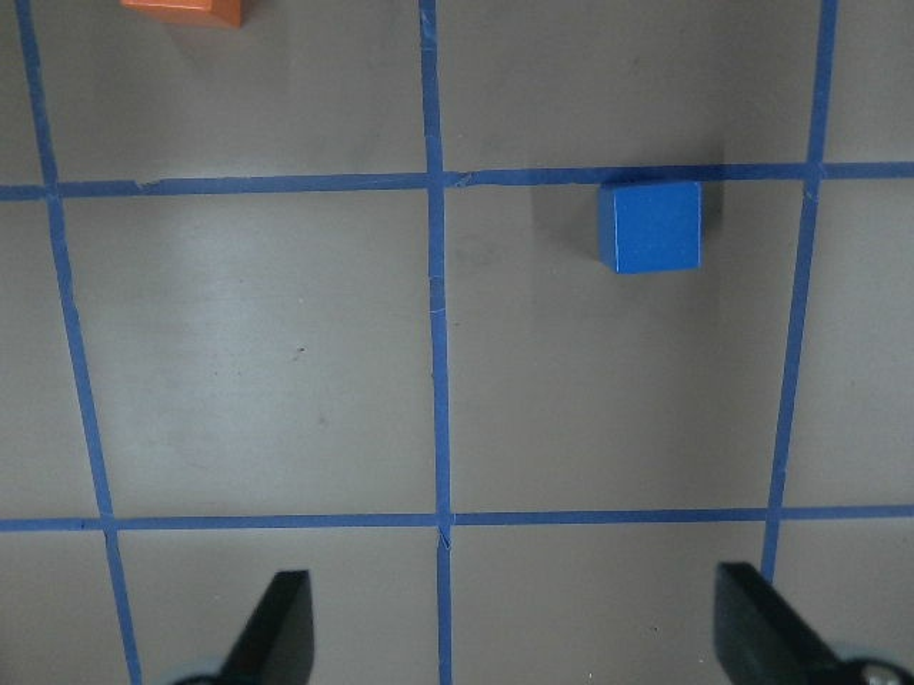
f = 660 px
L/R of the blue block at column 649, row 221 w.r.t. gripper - right
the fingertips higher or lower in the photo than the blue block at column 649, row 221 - lower
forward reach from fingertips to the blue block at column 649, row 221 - 23 centimeters
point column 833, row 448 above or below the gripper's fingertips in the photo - above
